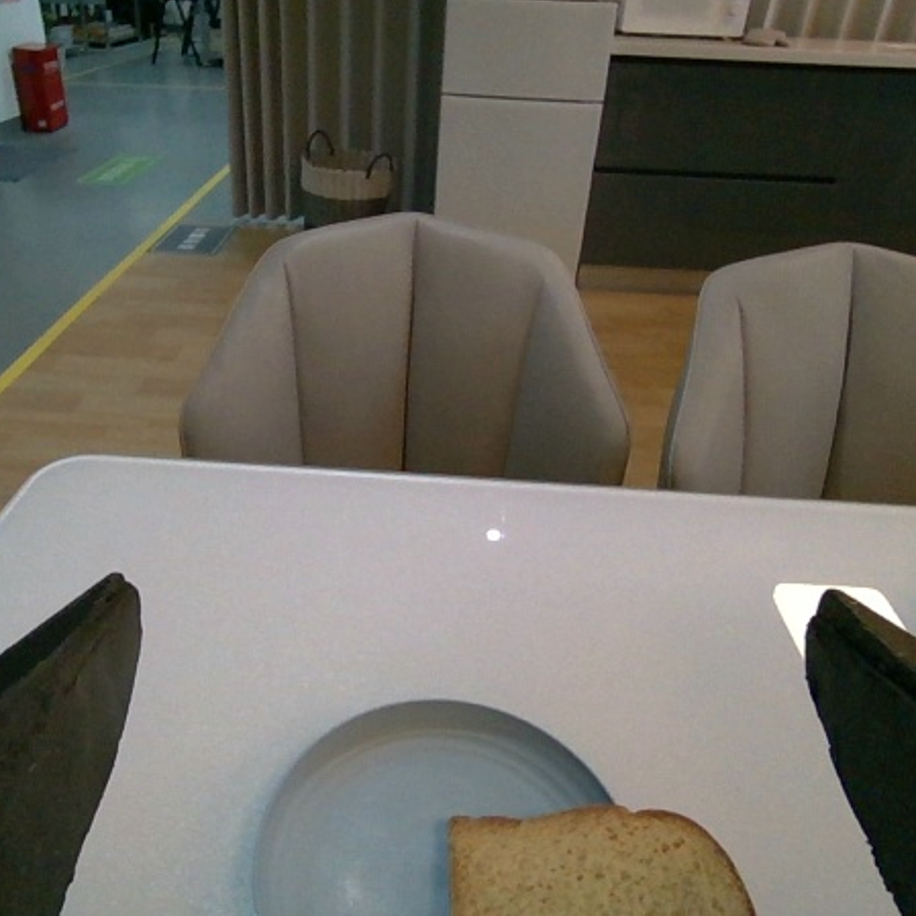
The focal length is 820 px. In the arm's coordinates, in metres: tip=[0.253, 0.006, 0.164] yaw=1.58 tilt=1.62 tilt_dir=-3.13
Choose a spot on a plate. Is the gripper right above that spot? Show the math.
Plate: pixel (376, 812)
Spot straight below the gripper: below the picture
Gap right in the picture: about -0.007 m
Gap up in the picture: about 0.228 m
Picture right, in the arm's axes = (cos(yaw), sin(yaw)) = (cos(1.58), sin(1.58)) = (-0.009, 1.000)
Picture up, in the arm's axes = (-sin(yaw), cos(yaw)) = (-1.000, -0.009)
Move = gap right * picture right + gap up * picture up = -0.007 * (-0.009, 1.000) + 0.228 * (-1.000, -0.009) = (-0.228, -0.009) m
New position = tip + move = (0.253, 0.006) + (-0.228, -0.009) = (0.025, -0.003) m
Distance to move = sqrt((-0.228)^2 + (-0.009)^2) = 0.228 m
Lined up (within 0.02 m)? 0.228 >= 0.02, so no
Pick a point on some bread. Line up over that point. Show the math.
Bread: pixel (602, 866)
Spot straight below the gripper: below the picture
Gap right in the picture: about 0.103 m
Gap up in the picture: about 0.172 m
Picture right, in the arm's axes = (cos(yaw), sin(yaw)) = (cos(1.58), sin(1.58)) = (-0.009, 1.000)
Picture up, in the arm's axes = (-sin(yaw), cos(yaw)) = (-1.000, -0.009)
Move = gap right * picture right + gap up * picture up = 0.103 * (-0.009, 1.000) + 0.172 * (-1.000, -0.009) = (-0.173, 0.101) m
New position = tip + move = (0.253, 0.006) + (-0.173, 0.101) = (0.080, 0.107) m
Distance to move = sqrt((-0.173)^2 + 0.101^2) = 0.200 m
Already lined up (within 0.02 m)? 0.200 >= 0.02, so no
